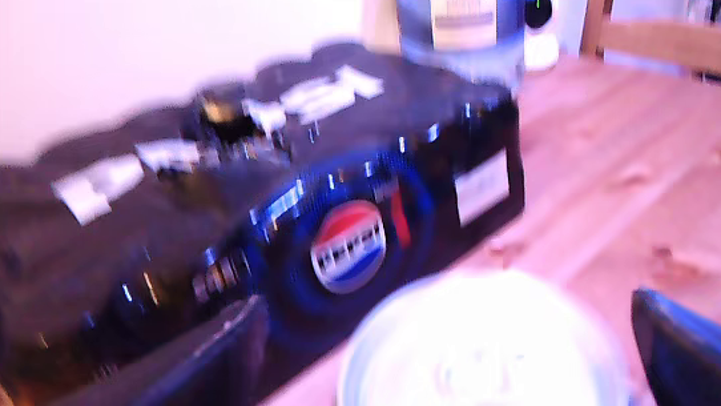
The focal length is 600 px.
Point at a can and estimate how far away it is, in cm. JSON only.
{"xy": [480, 381], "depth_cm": 11.2}
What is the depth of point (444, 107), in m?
0.472
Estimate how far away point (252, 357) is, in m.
0.123
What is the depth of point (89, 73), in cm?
51.8
